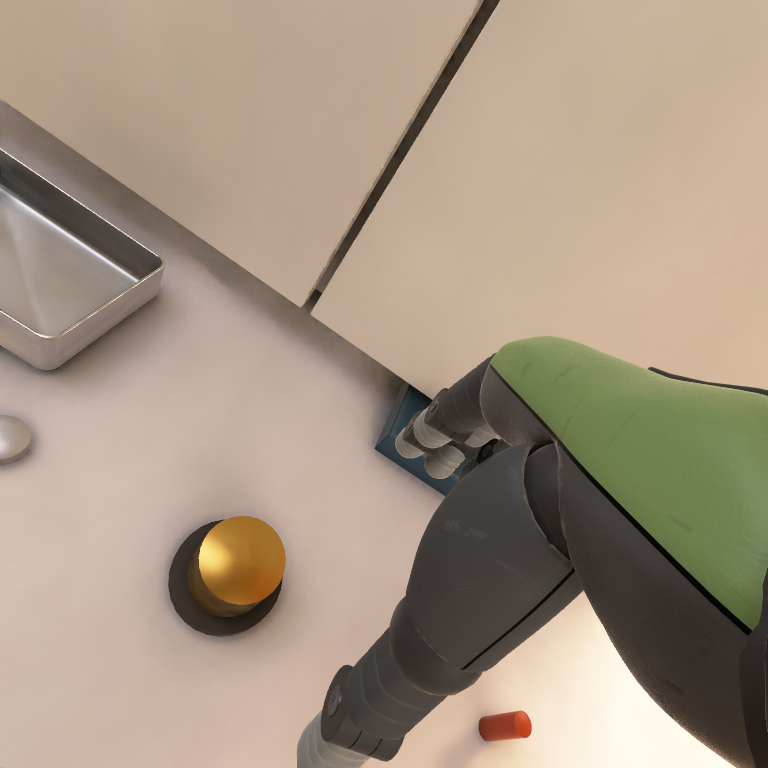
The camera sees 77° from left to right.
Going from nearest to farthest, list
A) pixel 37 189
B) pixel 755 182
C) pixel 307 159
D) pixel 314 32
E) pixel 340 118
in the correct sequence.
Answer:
pixel 755 182
pixel 314 32
pixel 340 118
pixel 307 159
pixel 37 189

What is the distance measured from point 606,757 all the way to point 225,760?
0.32 m

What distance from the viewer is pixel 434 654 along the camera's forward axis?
98 mm

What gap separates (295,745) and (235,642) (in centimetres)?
7.1

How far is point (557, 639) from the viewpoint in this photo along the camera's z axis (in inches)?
17.68

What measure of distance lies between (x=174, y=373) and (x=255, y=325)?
10.4 cm

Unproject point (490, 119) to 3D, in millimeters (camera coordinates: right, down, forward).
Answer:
(72, -178, 322)

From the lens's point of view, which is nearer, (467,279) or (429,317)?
(467,279)

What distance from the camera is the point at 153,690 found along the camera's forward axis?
0.910 ft

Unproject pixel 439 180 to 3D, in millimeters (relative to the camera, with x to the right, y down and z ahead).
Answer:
(41, -151, 356)

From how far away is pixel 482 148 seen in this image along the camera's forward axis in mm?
334

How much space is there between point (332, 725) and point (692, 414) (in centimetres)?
10.8

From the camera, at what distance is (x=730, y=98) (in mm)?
280

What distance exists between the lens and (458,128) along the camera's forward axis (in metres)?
0.33

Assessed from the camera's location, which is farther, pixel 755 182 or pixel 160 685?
pixel 755 182

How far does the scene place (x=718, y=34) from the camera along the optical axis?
26.5 cm

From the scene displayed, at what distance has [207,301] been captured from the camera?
1.532 ft

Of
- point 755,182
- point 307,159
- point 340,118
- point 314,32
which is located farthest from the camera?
point 307,159

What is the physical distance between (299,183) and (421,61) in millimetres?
130

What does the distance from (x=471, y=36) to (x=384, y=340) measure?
0.25 metres

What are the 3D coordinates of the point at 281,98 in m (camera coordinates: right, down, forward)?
(-0.076, -0.211, 0.353)

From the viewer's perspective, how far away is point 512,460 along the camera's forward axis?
0.296 feet
